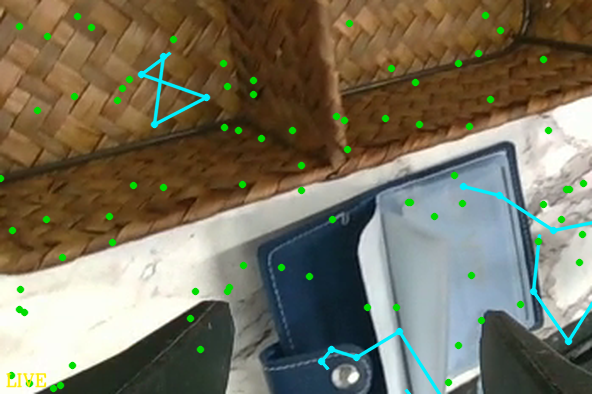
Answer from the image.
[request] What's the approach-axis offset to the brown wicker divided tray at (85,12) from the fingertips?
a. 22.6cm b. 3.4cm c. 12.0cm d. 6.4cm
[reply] c.
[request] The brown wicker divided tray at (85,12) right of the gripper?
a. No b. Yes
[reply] a.
